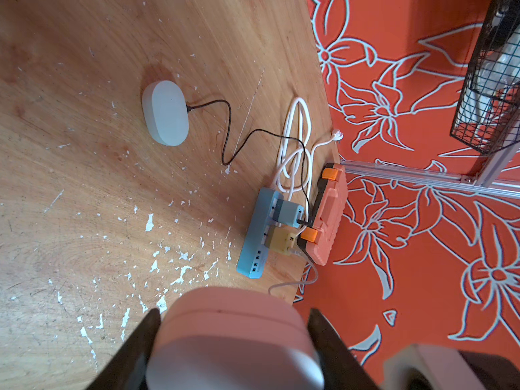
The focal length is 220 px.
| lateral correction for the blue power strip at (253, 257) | right |
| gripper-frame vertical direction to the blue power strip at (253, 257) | down |
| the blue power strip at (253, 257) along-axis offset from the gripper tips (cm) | 25.1 |
